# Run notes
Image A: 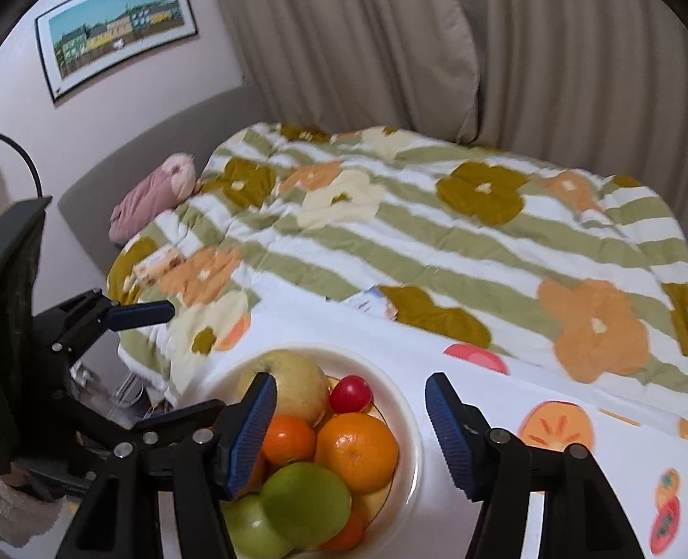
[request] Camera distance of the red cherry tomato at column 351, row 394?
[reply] About 20.6 cm.
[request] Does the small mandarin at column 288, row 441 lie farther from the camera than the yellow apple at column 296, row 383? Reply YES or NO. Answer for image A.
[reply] NO.
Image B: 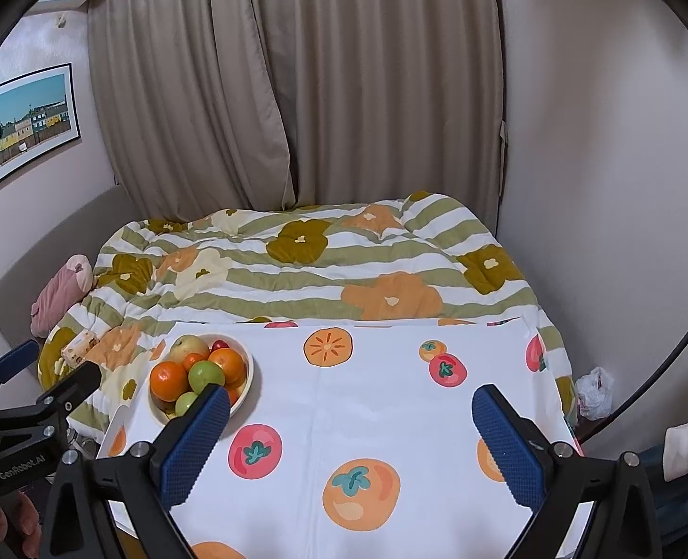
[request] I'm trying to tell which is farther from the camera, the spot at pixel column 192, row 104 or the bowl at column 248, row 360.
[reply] The spot at pixel column 192, row 104.
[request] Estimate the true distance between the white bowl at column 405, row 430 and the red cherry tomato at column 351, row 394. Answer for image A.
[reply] About 5.0 cm.
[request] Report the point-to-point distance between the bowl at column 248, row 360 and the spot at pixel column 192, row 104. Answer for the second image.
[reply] About 132.7 cm.
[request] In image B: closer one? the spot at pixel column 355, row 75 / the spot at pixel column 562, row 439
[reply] The spot at pixel column 562, row 439.
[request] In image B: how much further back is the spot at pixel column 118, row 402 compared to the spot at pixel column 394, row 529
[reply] About 35.3 cm.
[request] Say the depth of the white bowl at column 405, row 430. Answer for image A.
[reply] About 17.8 cm.
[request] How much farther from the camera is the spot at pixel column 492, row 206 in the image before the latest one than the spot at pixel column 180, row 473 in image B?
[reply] 57.7 cm.
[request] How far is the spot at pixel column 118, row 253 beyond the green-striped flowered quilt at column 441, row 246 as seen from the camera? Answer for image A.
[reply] About 23.9 cm.
